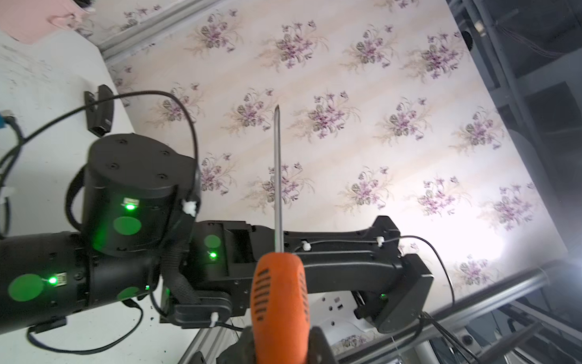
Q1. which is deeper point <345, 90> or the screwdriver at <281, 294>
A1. Point <345, 90>

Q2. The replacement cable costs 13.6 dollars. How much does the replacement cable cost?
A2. The replacement cable costs 13.6 dollars.

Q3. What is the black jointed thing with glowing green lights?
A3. A robot arm

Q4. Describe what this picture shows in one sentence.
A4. A tool with an orange handle and a thin metal shaft is held up in front of a black robot arm with green lights, with floral wallpaper behind it.

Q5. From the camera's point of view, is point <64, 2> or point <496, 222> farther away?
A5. Point <496, 222>

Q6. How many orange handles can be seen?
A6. One

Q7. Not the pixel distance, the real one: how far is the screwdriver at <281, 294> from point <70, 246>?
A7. Approx. 6.6 inches

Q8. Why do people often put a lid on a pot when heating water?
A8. A lid keeps the heat in, so the water boils sooner.

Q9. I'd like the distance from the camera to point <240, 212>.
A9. Approx. 30.4 inches

